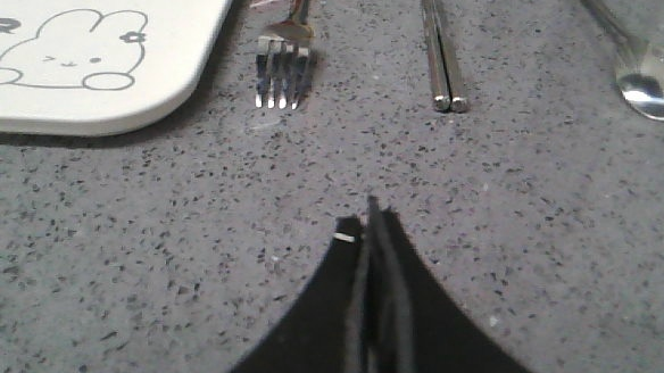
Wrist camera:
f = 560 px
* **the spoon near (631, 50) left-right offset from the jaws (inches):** 5.2 to the right
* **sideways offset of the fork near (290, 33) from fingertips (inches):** 1.4 to the left
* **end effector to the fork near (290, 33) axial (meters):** 0.147
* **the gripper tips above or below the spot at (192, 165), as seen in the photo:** below
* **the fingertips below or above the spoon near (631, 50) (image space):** below
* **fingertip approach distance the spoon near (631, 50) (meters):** 0.178
